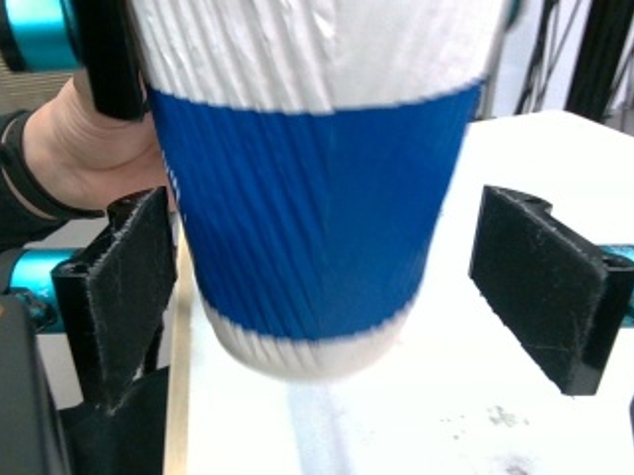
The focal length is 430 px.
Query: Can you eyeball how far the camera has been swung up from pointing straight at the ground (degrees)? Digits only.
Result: 57
